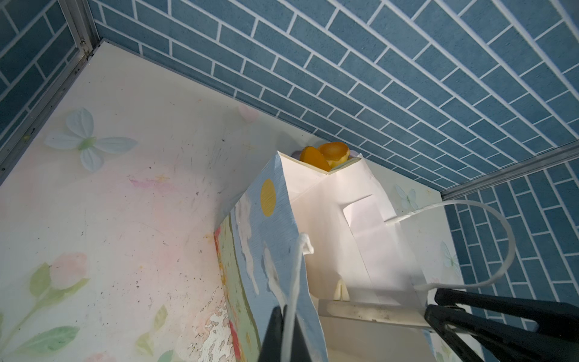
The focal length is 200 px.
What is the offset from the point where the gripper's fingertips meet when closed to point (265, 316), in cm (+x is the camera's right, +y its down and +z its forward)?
(-1.4, 4.8, 8.6)

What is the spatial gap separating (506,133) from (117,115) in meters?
0.953

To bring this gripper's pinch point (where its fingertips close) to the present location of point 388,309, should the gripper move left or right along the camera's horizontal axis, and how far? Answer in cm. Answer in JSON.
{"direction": "right", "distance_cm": 10.3}

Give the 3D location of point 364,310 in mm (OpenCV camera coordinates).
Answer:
(85, 109, 209)

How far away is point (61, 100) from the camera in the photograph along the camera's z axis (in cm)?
35.3

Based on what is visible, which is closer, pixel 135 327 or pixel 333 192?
pixel 333 192

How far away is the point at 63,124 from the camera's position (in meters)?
0.341

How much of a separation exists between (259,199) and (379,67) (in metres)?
0.427

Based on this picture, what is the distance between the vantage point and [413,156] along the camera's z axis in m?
0.684

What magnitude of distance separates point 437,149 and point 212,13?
0.701m

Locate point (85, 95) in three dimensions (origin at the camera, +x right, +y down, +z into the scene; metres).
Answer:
(-0.360, -0.175, 0.373)

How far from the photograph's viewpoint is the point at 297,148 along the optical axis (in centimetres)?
55.3

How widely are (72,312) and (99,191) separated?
0.164 meters

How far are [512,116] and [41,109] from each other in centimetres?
102.1

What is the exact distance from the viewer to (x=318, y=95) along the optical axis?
51.6cm

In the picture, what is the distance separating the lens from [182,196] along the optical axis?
1.254 ft

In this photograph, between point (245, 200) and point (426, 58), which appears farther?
point (426, 58)

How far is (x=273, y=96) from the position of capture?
0.532 m

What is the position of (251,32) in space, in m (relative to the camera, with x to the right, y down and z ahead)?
(-0.062, -0.308, 0.407)

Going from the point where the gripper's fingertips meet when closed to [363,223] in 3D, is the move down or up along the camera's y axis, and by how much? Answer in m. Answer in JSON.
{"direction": "up", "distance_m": 0.023}

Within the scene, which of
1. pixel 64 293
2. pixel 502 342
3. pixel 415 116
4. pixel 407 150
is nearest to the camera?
pixel 502 342

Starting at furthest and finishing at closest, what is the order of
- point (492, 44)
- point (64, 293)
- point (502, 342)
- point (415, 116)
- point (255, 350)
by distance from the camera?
point (415, 116), point (492, 44), point (64, 293), point (255, 350), point (502, 342)

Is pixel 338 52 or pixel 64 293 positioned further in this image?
pixel 338 52

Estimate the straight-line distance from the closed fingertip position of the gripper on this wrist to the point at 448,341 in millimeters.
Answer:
157

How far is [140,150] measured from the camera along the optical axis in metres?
0.379

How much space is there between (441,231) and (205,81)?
890 mm

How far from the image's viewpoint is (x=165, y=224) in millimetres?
353
